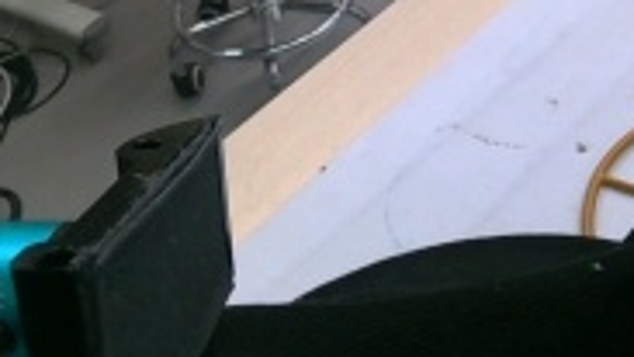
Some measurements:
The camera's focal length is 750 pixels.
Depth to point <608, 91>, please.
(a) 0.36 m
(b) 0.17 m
(a) 0.36 m
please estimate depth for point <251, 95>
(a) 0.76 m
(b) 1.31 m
(b) 1.31 m
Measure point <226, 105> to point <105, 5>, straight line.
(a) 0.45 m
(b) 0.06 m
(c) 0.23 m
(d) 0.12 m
(a) 0.45 m
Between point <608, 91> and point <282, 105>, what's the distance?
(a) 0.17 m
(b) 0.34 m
(a) 0.17 m
